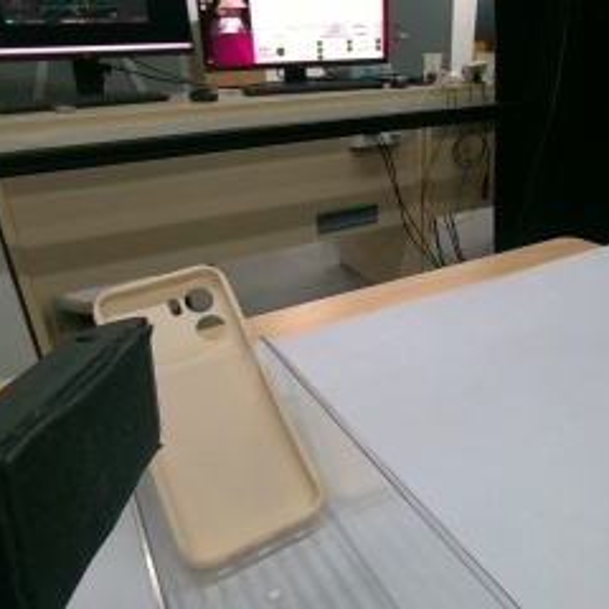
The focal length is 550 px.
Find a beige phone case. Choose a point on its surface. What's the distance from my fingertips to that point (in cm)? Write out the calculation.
Where the fingertips would meet: pixel (398, 340), depth: about 11.4 cm
Beige phone case: pixel (232, 468), depth: about 30.1 cm
Forward = object depth - fingertip depth = 30.1 - 11.4 = 18.7 cm
Right of the fingertips: about -7.5 cm
Down from the fingertips: about 8.2 cm
Straight-line distance = sqrt(forward^2 + right^2 + down^2) = sqrt(18.7^2 + (-7.5)^2 + 8.2^2) = 21.8 cm
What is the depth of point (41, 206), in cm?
129.0
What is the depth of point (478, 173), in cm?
188.5
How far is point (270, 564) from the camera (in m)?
0.276
